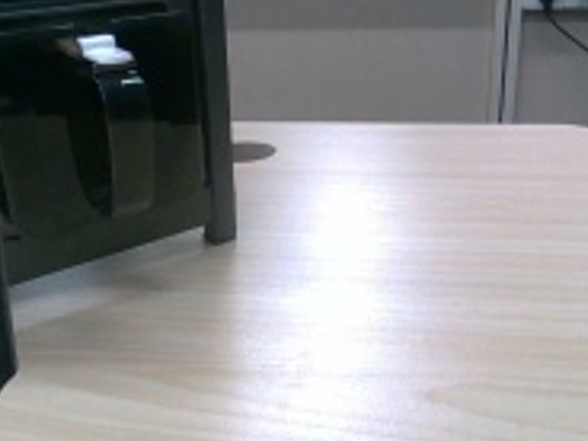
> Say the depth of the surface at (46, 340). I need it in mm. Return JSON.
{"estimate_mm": 242}
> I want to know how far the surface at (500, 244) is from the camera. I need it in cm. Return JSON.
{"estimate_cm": 31.0}
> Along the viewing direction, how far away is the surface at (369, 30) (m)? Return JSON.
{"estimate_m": 1.610}
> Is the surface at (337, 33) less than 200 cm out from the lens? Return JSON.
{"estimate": true}
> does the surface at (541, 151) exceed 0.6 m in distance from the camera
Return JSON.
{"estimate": false}
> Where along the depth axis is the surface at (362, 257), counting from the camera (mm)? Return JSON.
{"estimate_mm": 301}
